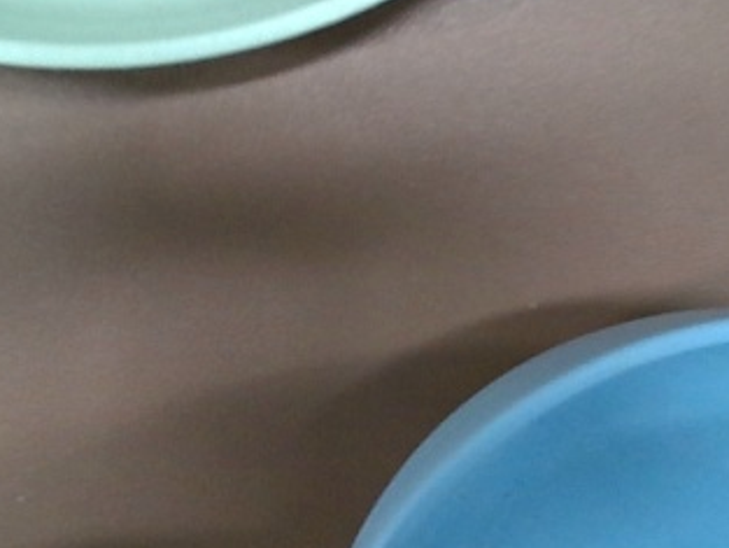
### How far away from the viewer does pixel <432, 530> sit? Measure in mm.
Roughly 162 millimeters

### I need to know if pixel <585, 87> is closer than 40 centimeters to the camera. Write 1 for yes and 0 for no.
1

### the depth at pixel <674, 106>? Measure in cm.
Roughly 16.2 centimeters

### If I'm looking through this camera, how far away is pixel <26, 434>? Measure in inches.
Roughly 6.7 inches

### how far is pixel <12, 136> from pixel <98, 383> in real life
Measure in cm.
Roughly 4.6 centimeters

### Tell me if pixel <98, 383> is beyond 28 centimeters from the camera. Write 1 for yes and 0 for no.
0

